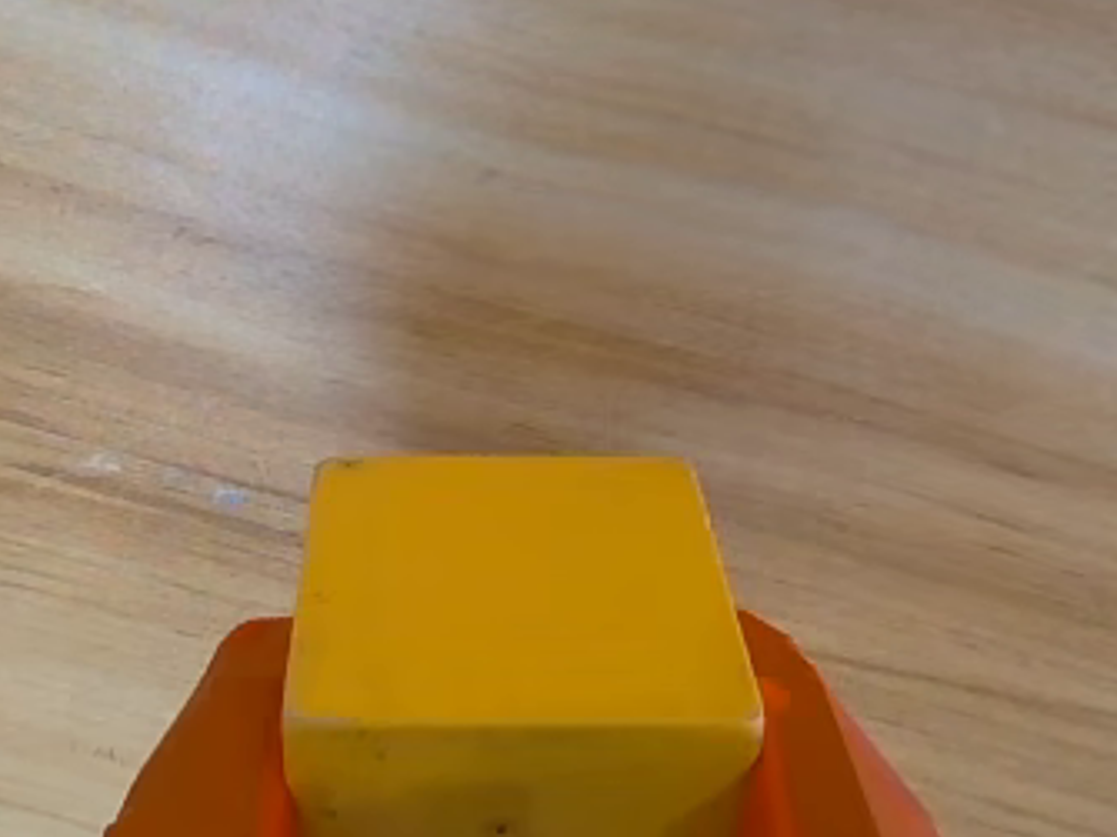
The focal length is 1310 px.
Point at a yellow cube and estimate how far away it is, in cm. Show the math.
Pixel: (521, 721)
Edges: (285, 718), (758, 718)
Size in pixels = 758 - 285 = 473 px
Actual size: about 4.1 cm
Depth = focal length * actual size / size in pixels = 1310 * 4.1 / 473 = 11.4 cm
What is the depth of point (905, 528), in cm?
18.8
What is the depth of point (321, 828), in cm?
12.1
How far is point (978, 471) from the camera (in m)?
0.18
